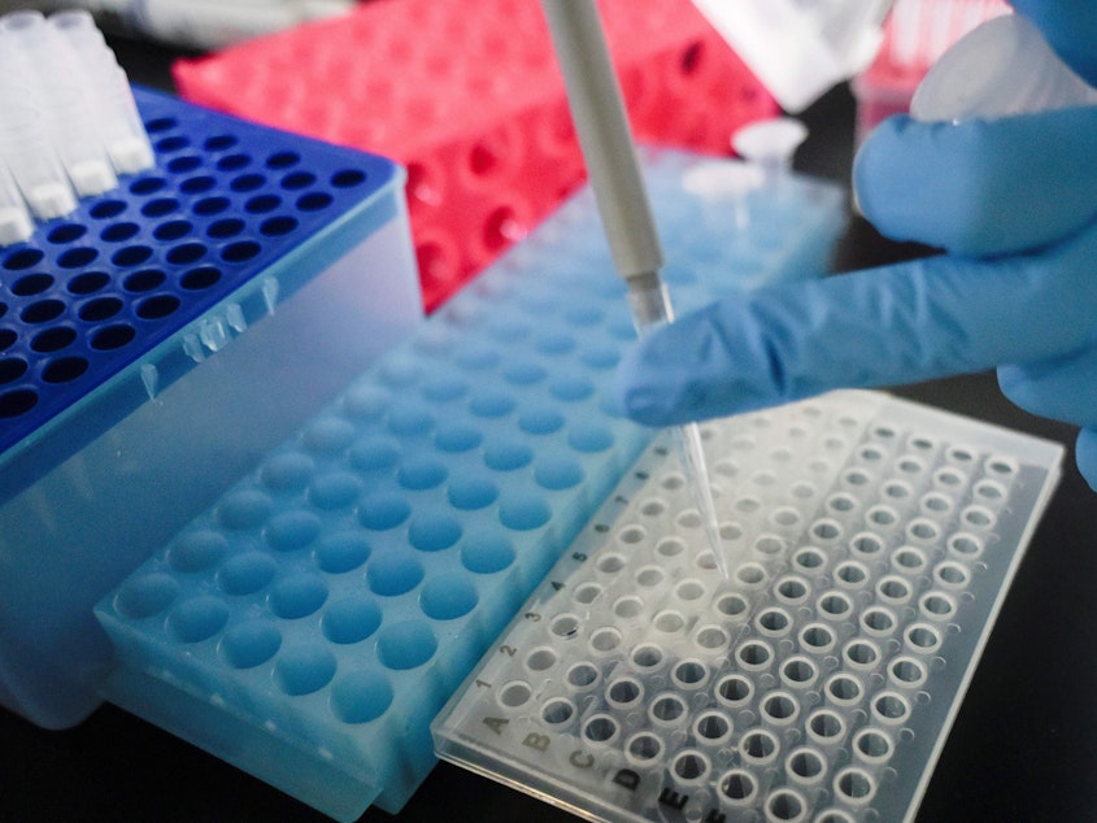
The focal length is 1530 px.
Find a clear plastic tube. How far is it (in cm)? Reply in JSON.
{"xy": [107, 92], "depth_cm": 33.6}
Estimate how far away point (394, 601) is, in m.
0.292
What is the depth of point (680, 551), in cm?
30.5
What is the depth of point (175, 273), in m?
0.312
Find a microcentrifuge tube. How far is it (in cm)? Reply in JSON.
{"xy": [770, 146], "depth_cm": 38.2}
